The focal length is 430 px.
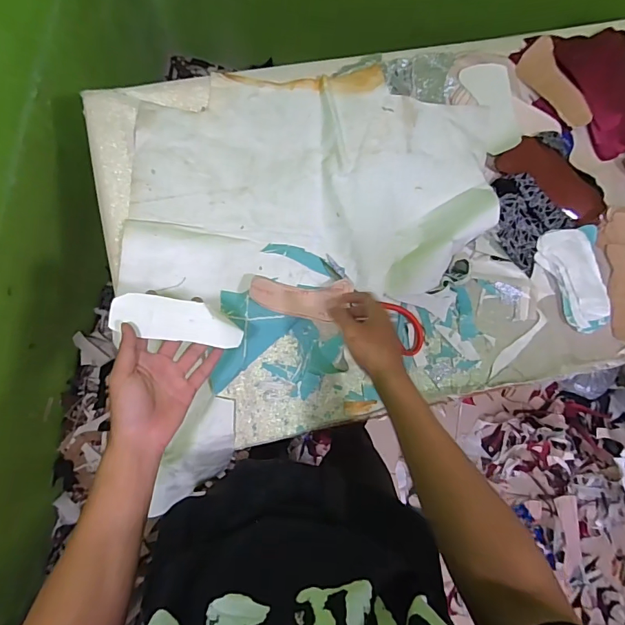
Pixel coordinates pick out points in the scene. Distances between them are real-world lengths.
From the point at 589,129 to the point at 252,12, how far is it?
3.540ft

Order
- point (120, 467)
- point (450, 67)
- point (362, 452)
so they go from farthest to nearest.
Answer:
1. point (362, 452)
2. point (450, 67)
3. point (120, 467)

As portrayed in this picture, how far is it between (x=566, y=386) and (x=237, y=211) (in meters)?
1.309

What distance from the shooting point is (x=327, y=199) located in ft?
2.319

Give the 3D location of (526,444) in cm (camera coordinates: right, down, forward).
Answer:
(74.3, 46.0, 150.8)

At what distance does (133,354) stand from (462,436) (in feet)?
4.328

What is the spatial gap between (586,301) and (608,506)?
3.900ft

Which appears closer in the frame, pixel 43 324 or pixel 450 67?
pixel 450 67

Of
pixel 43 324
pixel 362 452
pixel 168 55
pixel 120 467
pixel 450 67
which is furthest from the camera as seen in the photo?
pixel 168 55

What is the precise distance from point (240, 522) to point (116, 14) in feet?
3.945

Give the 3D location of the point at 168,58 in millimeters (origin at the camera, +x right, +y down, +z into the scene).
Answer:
(-480, -845, 1437)

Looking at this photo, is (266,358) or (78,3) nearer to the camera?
(266,358)

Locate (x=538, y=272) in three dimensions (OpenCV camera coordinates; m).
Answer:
(0.390, -0.069, 0.753)

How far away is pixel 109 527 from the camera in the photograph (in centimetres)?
39.4

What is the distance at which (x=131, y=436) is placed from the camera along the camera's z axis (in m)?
0.429

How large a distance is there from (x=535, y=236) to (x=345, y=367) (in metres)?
0.394

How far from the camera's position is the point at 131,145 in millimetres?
681

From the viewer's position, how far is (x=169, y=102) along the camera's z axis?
0.698 meters

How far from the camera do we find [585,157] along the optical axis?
2.547 ft

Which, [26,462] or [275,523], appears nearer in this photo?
[275,523]

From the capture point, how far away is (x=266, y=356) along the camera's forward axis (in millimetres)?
689

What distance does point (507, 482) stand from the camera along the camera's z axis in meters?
1.470

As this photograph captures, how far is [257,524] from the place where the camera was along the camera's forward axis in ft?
1.403
